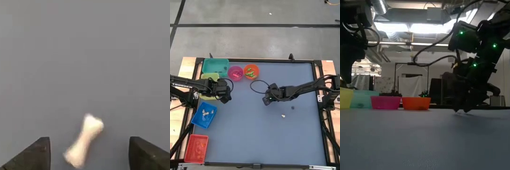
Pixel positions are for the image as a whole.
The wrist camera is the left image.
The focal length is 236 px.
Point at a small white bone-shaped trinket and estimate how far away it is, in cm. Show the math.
Position in the image: (84, 141)
Edges: (71, 164), (96, 117)
Span in pixels = √((96 - 71)² + (164 - 117)²) = 53 px
True span ≈ 2.7 cm
Distance from the camera = focal length · true span / span in pixels = 236 · 2.7 / 53 = 12.0 cm
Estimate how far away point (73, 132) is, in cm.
12.2
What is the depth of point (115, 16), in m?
0.131
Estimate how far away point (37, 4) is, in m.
0.137
